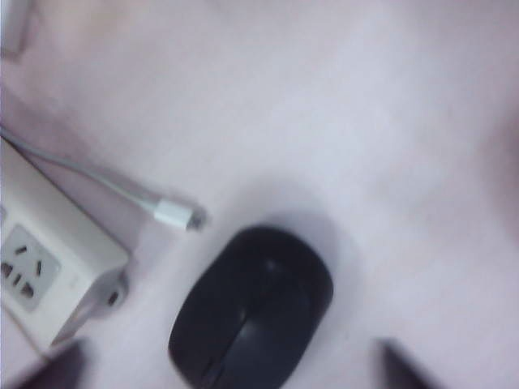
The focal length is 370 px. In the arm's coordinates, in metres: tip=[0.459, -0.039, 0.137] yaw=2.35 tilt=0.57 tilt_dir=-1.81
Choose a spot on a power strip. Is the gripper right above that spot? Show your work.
Power strip: pixel (40, 276)
Spot straight below the gripper: (296, 279)
Gap right in the picture ≈ -0.132 m
Gap up in the picture ≈ -0.010 m
Picture right, in the arm's axes = (cos(yaw), sin(yaw)) = (cos(2.35), sin(2.35)) = (-0.703, 0.711)
Picture up, in the arm's axes = (-sin(yaw), cos(yaw)) = (-0.711, -0.703)
Move = gap right × picture right + gap up × picture up = -0.132 × (-0.703, 0.711) + (-0.010) × (-0.711, -0.703) = (0.100, -0.087) m
New position = tip + move = (0.459, -0.039) + (0.100, -0.087) = (0.559, -0.126) m
Length of the move = √(0.100² + (-0.087)²) = 0.133 m
Lined up (within 0.02 m)? 0.133 ≥ 0.02, so no
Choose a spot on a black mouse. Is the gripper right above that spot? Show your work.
Black mouse: pixel (252, 312)
Spot straight below the gripper: (296, 279)
Gap right in the picture ≈ -0.018 m
Gap up in the picture ≈ -0.015 m
Picture right, in the arm's axes = (cos(yaw), sin(yaw)) = (cos(2.35), sin(2.35)) = (-0.703, 0.711)
Picture up, in the arm's axes = (-sin(yaw), cos(yaw)) = (-0.711, -0.703)
Move = gap right × picture right + gap up × picture up = -0.018 × (-0.703, 0.711) + (-0.015) × (-0.711, -0.703) = (0.023, -0.002) m
New position = tip + move = (0.459, -0.039) + (0.023, -0.002) = (0.482, -0.041) m
Length of the move = √(0.023² + (-0.002)²) = 0.023 m
Lined up (within 0.02 m)? 0.023 ≥ 0.02, so no
